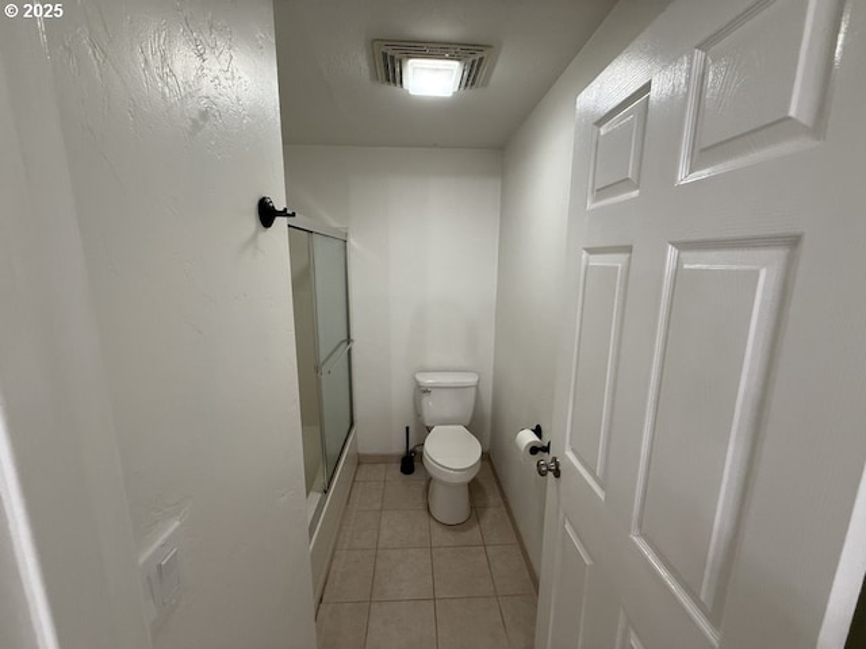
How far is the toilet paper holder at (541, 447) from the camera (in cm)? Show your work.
Edge pixels: (536, 424), (536, 455)
True size across the line of sight ≈ 10.8 cm
Apparent size = 455 − 424 = 31 px
Focal length ≈ 340 px
Depth = focal length × true size / apparent size = 340 × 10.8 / 31 = 118.5 cm
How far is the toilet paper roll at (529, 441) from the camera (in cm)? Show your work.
Edge pixels: (517, 447), (536, 435)
True size across the line of sight ≈ 8.9 cm
Apparent size = √((536 − 517)² + (447 − 435)²) = 22 px
Depth = focal length × true size / apparent size = 340 × 8.9 / 22 = 137.5 cm
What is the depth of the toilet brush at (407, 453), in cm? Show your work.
Edge pixels: (407, 425), (407, 475)
True size across the line of sight ≈ 36.6 cm
Apparent size = 475 − 425 = 50 px
Depth = focal length × true size / apparent size = 340 × 36.6 / 50 = 248.9 cm
